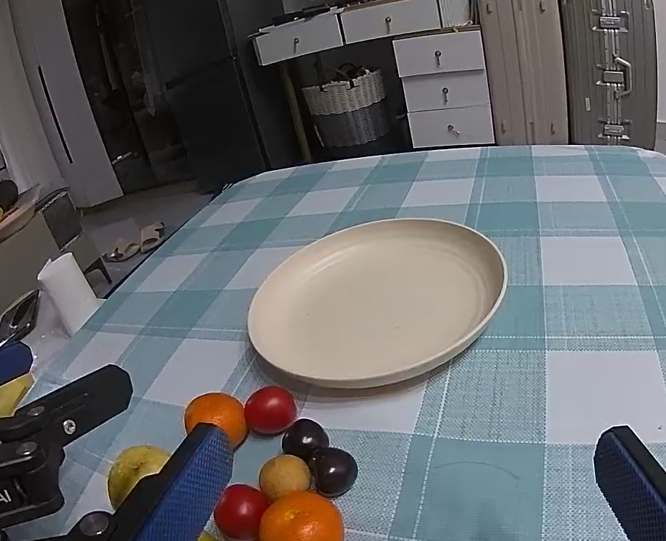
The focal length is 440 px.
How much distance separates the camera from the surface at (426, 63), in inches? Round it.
60 inches
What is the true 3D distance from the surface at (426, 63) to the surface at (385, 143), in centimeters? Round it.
46 centimeters
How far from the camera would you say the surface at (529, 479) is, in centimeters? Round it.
18 centimeters
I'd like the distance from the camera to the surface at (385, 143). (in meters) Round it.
1.91 meters
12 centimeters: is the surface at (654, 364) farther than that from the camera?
Yes
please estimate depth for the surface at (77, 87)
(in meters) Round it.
2.33 meters
